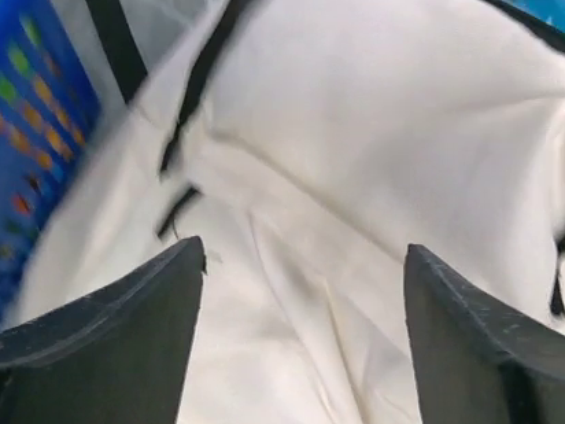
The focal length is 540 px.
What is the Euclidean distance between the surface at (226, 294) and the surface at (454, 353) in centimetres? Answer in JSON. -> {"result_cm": 29.3}
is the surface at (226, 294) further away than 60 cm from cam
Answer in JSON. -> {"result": false}
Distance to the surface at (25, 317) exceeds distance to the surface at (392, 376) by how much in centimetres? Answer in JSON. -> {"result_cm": 6.7}
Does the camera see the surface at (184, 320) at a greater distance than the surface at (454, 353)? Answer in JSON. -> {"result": true}
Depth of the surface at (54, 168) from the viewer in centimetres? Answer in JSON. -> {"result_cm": 38.6}
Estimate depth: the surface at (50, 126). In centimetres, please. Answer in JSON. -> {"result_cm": 35.1}
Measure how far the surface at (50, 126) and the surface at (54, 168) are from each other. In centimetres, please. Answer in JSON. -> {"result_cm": 4.4}
